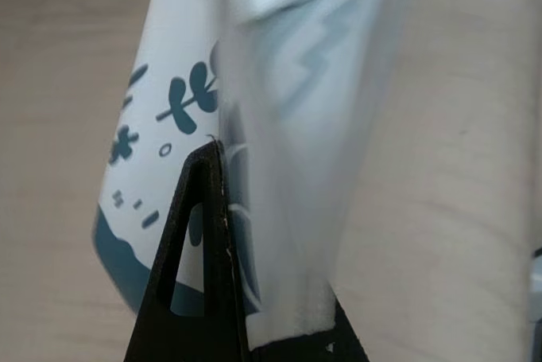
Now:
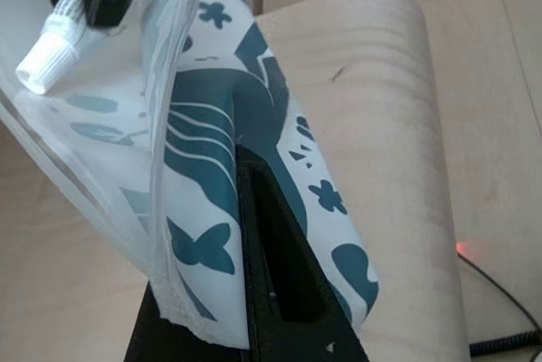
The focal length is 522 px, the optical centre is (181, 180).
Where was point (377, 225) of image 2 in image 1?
[481, 100]
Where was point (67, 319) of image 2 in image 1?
[65, 135]
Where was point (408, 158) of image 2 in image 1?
[525, 39]
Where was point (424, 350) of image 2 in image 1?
[510, 242]
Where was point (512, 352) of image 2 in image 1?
hidden
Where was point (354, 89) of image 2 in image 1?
out of view
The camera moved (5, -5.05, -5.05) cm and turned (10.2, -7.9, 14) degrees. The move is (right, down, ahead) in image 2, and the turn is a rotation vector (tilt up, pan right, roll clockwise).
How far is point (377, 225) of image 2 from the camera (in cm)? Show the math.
Match in image 1: (481, 100)
Lens distortion: small
Corrected for the turn = (481, 100) rotated by (-10.2, 7.9, -14) degrees = (556, 106)
Parallax in x = 556 - 377 = 179 px
Pixels from centre = 556 - 181 = 375 px
Depth = (focal length · move right - pixels from centre · move ahead) / parallax = (522 · 5 - 375 · (-5.05)) / 179 = (2610 - (-1893.75)) / 179 = 4503.75 / 179 = 25.2 cm
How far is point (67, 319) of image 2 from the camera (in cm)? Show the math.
Match in image 1: (65, 135)
Lens distortion: small
Corrected for the turn = (65, 135) rotated by (-10.2, 7.9, -14) degrees = (142, 248)
Parallax in x = 142 - 67 = 75 px
Pixels from centre = 142 - 181 = -39 px
Depth = (focal length · move right - pixels from centre · move ahead) / parallax = (522 · 5 - (-39) · (-5.05)) / 75 = (2610 - 196.95) / 75 = 2413.05 / 75 = 32.2 cm
